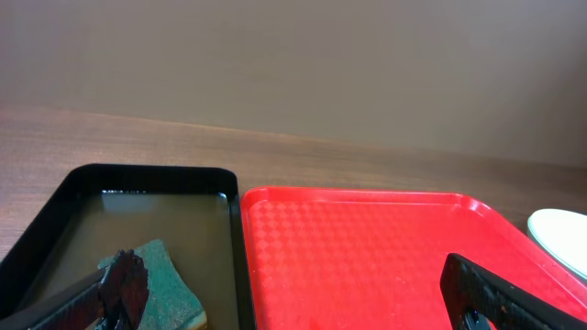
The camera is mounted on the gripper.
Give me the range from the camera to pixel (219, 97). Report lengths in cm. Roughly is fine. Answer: Pixel (219, 97) sits about 58 centimetres away.
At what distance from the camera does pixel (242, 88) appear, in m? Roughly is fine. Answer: It's about 0.58 metres away.
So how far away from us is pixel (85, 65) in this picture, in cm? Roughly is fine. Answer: It's 52 centimetres away.
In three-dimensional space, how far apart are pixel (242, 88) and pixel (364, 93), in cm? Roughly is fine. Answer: I'd say 25 centimetres.
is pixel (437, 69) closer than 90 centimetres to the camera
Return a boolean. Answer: True
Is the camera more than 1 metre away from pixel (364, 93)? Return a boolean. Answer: False
